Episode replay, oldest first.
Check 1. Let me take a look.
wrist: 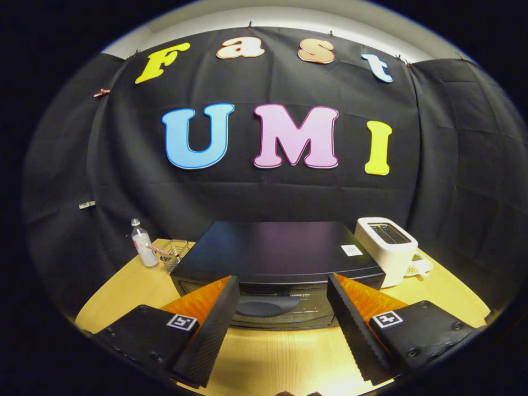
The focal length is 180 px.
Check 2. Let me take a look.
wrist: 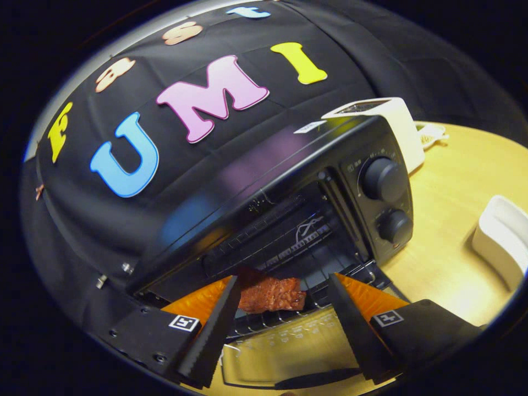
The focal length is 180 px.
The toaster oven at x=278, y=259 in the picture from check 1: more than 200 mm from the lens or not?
Yes.

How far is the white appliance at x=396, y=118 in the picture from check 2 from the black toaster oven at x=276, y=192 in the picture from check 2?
274 mm.

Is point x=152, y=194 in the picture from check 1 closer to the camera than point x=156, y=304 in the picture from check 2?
No.

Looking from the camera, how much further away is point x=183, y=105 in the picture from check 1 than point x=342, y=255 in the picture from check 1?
381 mm.

